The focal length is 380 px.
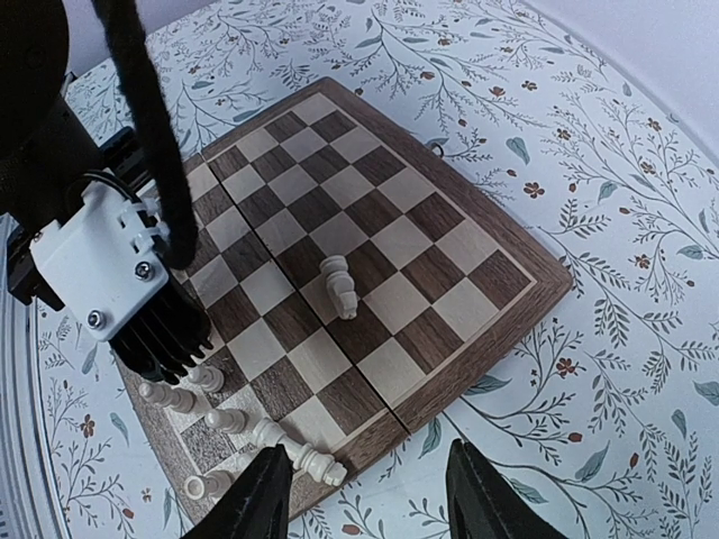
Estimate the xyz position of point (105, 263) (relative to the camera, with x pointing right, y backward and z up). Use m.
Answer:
(-0.092, -0.117, 0.001)

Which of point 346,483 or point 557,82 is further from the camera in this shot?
point 557,82

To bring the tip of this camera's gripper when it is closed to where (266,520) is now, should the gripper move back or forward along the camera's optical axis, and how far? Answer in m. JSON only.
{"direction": "back", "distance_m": 0.018}

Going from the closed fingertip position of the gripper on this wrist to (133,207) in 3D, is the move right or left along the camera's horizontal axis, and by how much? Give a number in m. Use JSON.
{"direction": "left", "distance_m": 0.087}

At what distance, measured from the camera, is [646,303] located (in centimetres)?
23.0

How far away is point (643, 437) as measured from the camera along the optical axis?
0.19 m

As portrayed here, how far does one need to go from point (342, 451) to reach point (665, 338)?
240mm

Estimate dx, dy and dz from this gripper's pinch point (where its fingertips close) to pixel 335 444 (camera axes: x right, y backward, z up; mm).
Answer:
(-16, -104, -46)

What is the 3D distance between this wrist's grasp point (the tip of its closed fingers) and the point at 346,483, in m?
0.12

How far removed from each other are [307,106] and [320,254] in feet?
0.51

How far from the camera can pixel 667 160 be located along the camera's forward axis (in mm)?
284

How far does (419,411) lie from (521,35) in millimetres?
443

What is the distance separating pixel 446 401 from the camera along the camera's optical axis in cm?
20.1

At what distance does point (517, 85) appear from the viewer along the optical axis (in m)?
0.34

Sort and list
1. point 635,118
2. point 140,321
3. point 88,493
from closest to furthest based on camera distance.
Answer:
point 140,321 < point 88,493 < point 635,118

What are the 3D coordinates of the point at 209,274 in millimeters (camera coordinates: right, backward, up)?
(-107, -255, -5)

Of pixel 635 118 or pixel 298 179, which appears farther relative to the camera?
pixel 635 118

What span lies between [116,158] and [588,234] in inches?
12.57

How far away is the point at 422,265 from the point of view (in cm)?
24.0

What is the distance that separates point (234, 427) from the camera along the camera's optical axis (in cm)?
20.0

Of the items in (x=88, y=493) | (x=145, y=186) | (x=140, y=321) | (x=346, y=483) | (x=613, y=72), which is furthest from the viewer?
(x=613, y=72)

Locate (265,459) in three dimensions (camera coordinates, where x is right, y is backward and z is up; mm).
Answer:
(-23, -83, -47)

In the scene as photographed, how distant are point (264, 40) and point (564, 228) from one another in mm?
427

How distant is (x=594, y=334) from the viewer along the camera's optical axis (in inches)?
8.99

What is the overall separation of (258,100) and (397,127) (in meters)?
0.17

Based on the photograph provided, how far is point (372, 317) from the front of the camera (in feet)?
0.75

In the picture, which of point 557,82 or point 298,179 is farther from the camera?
point 557,82
